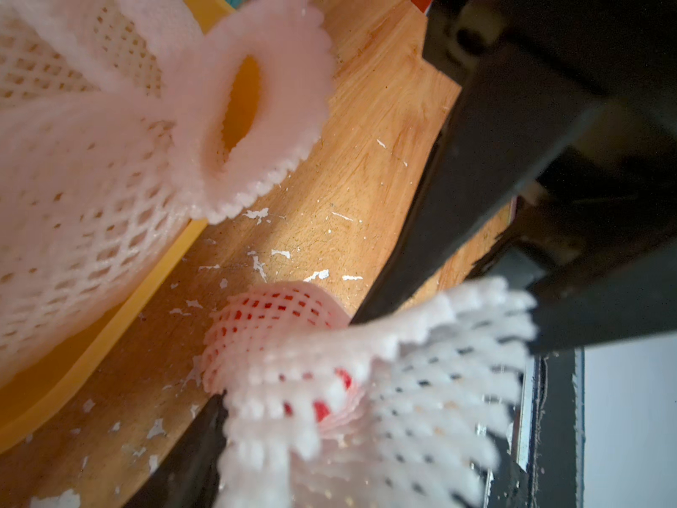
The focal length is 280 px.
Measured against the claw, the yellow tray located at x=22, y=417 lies left.
